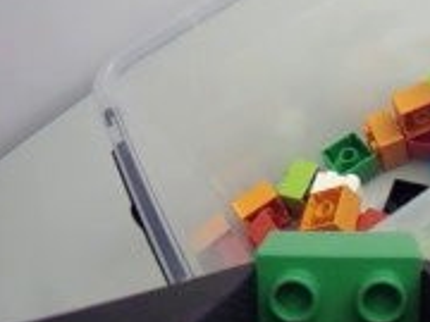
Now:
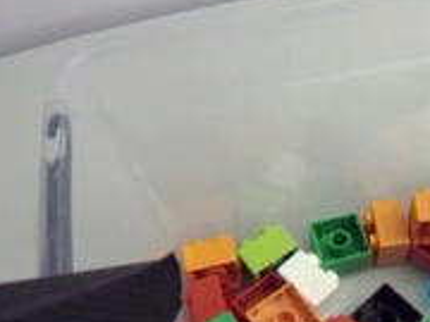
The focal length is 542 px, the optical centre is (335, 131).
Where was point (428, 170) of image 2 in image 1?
[399, 77]
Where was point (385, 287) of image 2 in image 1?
[398, 182]
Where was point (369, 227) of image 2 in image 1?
[368, 137]
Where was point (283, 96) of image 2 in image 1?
[263, 50]
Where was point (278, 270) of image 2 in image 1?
[311, 192]
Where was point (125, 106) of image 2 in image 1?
[153, 95]
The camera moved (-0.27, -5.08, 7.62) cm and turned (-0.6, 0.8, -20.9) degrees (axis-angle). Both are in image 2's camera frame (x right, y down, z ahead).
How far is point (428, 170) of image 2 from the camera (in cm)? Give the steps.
Same point in image 1: (399, 77)
Lens distortion: small
Without the rotation = (399, 77) rotated by (0.6, -0.8, 20.9) degrees = (408, 96)
Shift in y = 96 - 170 = -74 px
Pixels from centre = 96 - 131 = -35 px
Depth = (focal length * move down - pixels from centre * move ahead) / shift = (542 * (-5.08) - (-35) * 7.62) / (-74) = (-2753.36 - (-266.7)) / (-74) = -2486.66 / (-74) = 33.6 cm
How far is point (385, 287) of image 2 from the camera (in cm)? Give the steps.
Same point in image 1: (398, 182)
Lens distortion: too large to triangulate
Depth by eye ≈ 30.6 cm
